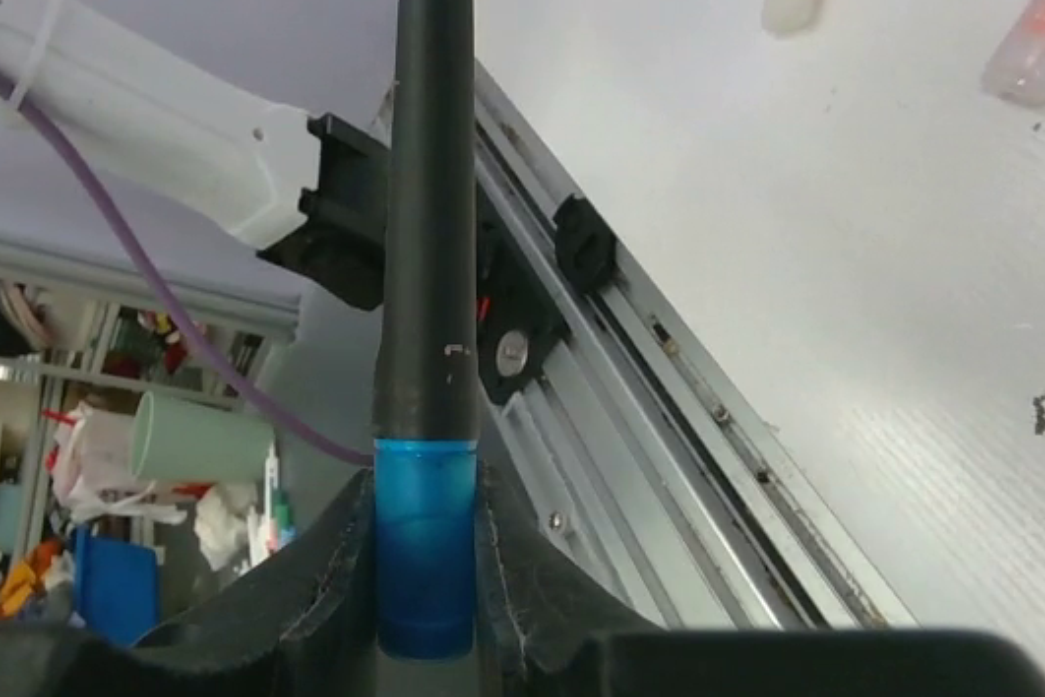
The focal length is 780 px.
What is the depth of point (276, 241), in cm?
40.5
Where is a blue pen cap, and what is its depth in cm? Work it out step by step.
Location: (426, 479)
Edge pixels: (422, 658), (425, 441)
Size in pixels = √((425 - 422)² + (658 - 441)²) = 217 px
Actual size ≈ 3.2 cm
Distance from the camera = focal length × actual size / size in pixels = 780 × 3.2 / 217 = 11.5 cm
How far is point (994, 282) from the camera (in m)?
0.246
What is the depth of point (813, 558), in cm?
28.4
